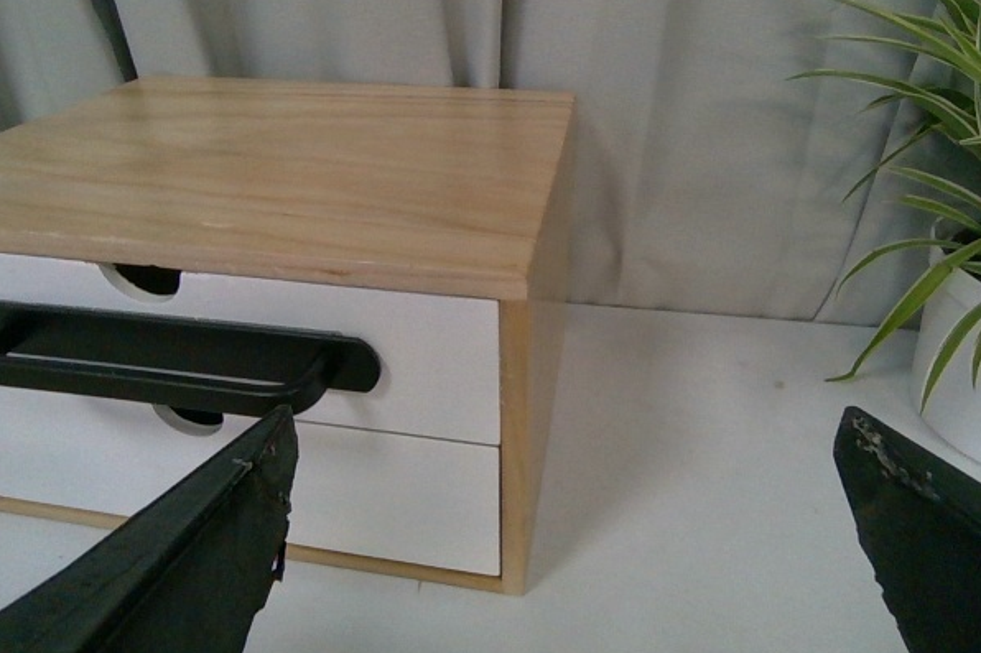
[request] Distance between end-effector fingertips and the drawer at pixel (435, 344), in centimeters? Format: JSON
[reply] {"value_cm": 17.8}
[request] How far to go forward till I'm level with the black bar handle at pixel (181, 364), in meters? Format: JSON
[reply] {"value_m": 0.148}
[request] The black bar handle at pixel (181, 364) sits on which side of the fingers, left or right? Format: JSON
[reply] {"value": "left"}
